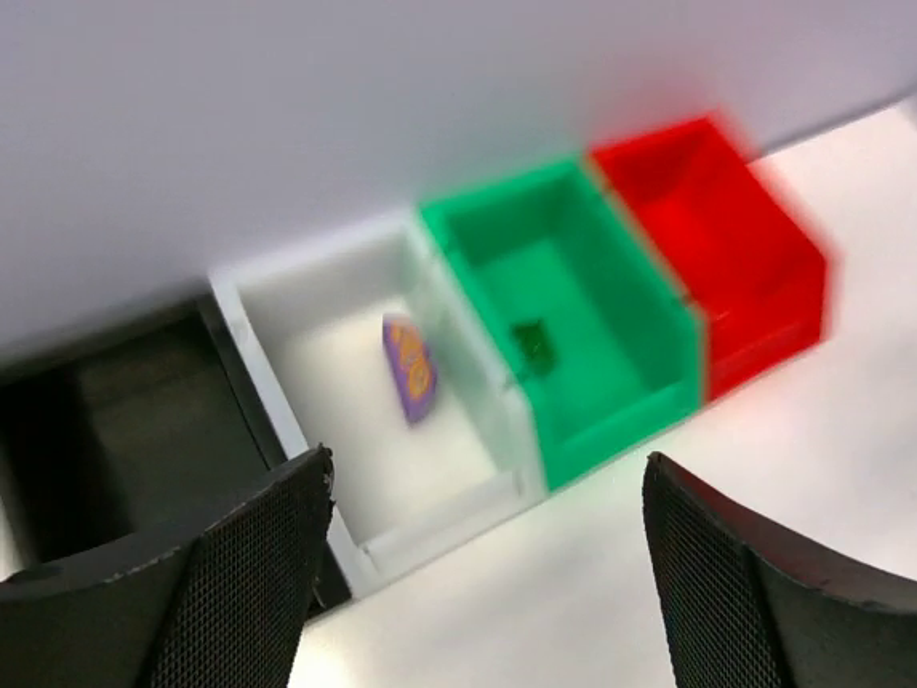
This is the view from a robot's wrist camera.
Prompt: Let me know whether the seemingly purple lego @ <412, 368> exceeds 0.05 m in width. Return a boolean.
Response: false

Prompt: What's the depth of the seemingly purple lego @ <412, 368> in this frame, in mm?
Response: roughly 384 mm

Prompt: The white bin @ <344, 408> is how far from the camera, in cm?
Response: roughly 40.1 cm

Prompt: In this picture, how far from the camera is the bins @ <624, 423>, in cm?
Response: roughly 38.0 cm

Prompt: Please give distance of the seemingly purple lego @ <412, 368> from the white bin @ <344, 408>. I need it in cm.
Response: roughly 5.5 cm

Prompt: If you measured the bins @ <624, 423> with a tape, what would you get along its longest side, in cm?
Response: roughly 18.7 cm

